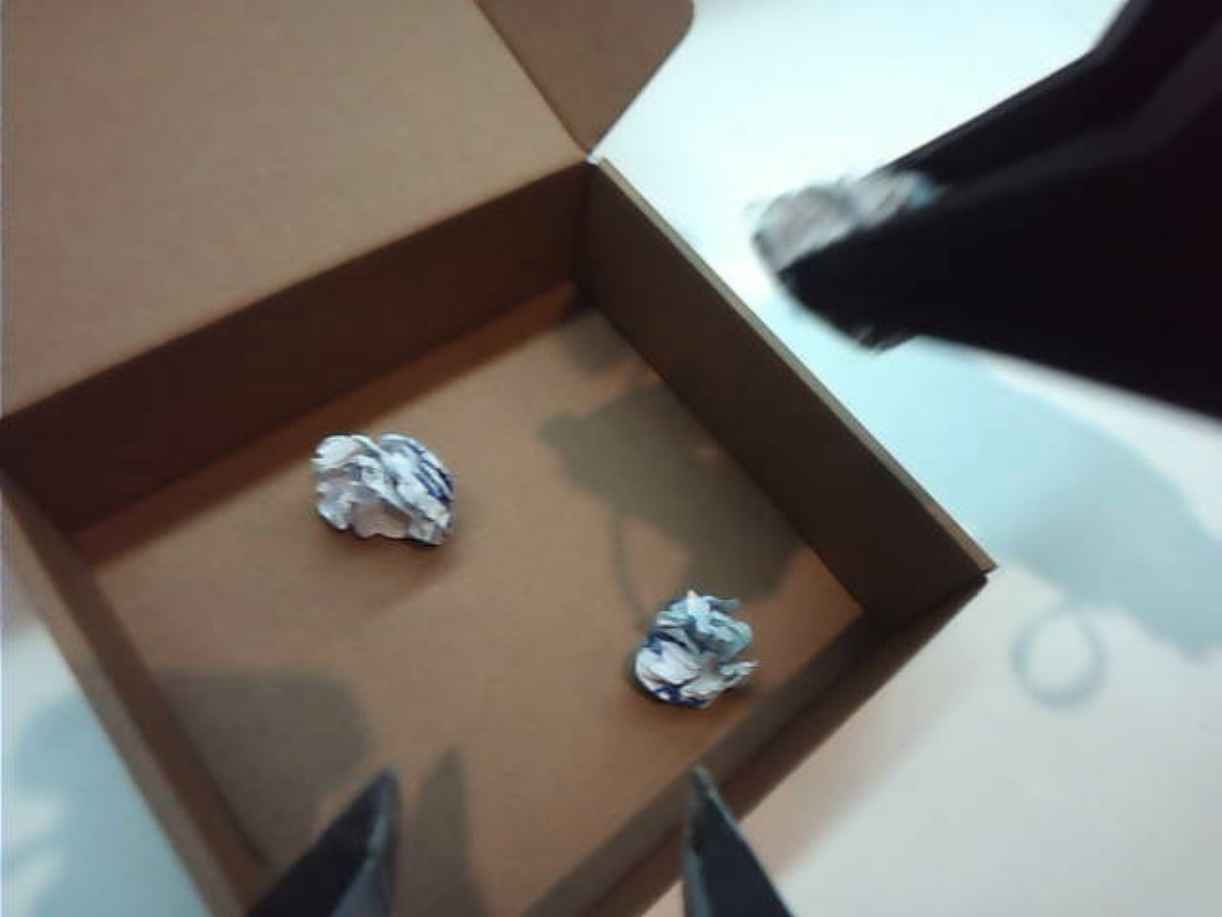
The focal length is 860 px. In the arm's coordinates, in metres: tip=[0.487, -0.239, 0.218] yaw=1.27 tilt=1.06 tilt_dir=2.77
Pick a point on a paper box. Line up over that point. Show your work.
Paper box: pixel (302, 220)
Where the gripper would land: below the picture
Gap right in the picture ~ -0.079 m
Gap up in the picture ~ 0.182 m
Picture right, in the arm's axes = (cos(yaw), sin(yaw)) = (cos(1.27), sin(1.27)) = (0.296, 0.955)
Picture up, in the arm's axes = (-sin(yaw), cos(yaw)) = (-0.955, 0.296)
Move = gap right * picture right + gap up * picture up = -0.079 * (0.296, 0.955) + 0.182 * (-0.955, 0.296) = (-0.197, -0.022) m
Goal = tip + move = (0.487, -0.239) + (-0.197, -0.022) = (0.290, -0.261) m
Distance to move = sqrt((-0.197)**2 + (-0.022)**2) = 0.198 m
Lined up before moving (within 0.02 m)? 0.198 >= 0.02, so no
